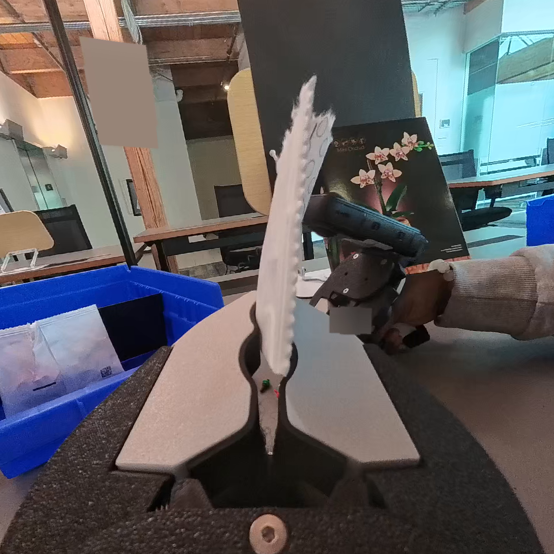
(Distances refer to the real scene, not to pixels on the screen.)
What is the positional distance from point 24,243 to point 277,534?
2.193 metres

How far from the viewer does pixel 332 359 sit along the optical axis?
88 mm

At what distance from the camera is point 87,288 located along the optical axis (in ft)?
1.548

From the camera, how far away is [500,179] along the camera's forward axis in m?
2.257

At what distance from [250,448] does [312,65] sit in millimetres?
643

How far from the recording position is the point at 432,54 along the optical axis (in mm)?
5188

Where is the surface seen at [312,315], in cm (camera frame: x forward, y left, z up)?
(10.9, -1.2, -1.5)

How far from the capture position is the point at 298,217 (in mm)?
73

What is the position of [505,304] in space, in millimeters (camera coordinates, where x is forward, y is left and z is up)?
(293, -208, -29)

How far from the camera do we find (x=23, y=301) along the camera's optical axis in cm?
42.0

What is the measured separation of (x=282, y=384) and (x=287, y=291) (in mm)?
27

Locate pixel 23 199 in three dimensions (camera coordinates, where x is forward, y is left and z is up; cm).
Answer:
(454.5, 357.6, 103.3)

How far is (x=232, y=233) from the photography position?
2091mm

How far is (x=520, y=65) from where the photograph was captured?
4.996 meters

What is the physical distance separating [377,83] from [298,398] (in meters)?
0.655

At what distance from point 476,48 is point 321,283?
6196 mm

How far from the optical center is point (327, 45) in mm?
589
